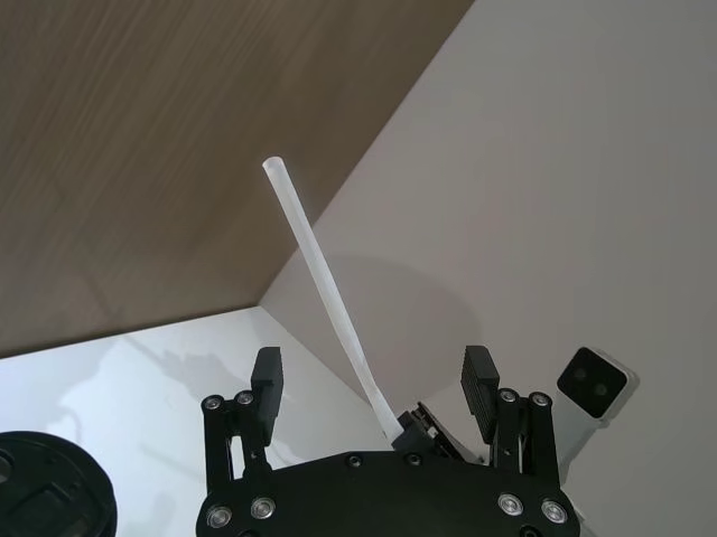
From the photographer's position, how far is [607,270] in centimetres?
57.7

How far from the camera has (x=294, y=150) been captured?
1.714 ft

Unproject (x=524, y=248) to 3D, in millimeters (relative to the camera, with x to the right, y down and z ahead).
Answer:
(233, -30, 611)

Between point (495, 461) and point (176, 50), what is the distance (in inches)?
12.85

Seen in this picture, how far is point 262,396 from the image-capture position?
161mm

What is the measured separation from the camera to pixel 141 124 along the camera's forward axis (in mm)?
333

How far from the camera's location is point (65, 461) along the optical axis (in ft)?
0.732

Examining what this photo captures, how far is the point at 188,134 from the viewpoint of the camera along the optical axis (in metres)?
0.378

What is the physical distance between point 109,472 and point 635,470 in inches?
25.14

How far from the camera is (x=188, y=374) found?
1.737ft

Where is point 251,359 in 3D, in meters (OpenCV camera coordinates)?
(-0.155, 0.131, 0.646)

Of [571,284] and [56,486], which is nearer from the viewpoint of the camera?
[56,486]

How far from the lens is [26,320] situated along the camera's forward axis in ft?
1.247

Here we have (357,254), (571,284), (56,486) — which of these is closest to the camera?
(56,486)

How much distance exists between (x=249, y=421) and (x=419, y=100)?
589mm

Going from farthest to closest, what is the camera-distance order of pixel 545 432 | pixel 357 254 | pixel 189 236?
pixel 357 254 > pixel 189 236 > pixel 545 432

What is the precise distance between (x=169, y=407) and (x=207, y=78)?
32.9 cm

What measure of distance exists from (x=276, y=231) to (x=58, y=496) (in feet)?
1.520

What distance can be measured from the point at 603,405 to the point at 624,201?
35.1 cm

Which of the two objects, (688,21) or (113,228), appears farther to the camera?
(688,21)

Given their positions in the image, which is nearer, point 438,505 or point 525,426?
point 438,505

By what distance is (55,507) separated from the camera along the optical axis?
0.202m

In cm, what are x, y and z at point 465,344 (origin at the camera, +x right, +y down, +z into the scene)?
(16.1, 11.0, 65.7)
